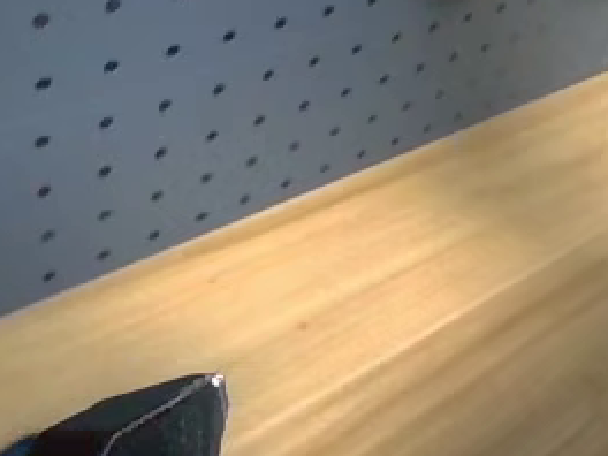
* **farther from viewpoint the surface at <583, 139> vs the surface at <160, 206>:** the surface at <583, 139>
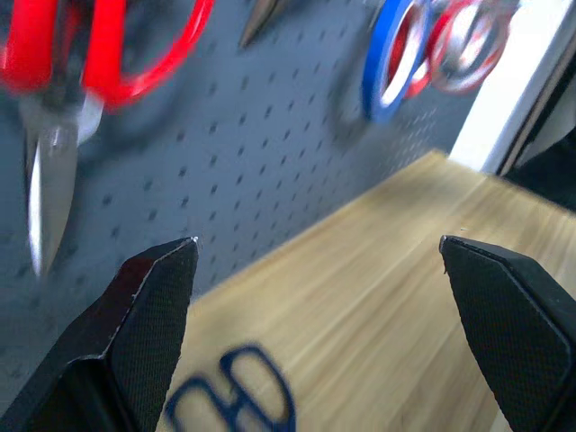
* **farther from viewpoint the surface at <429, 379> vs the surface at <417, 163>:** the surface at <417, 163>
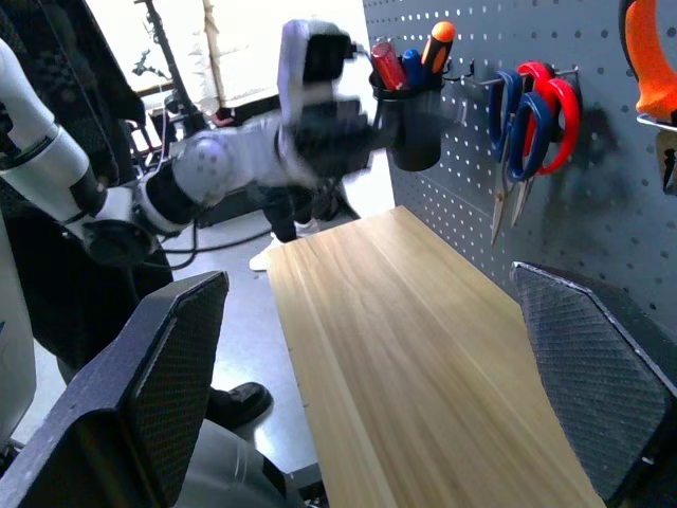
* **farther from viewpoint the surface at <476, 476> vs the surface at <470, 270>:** the surface at <470, 270>
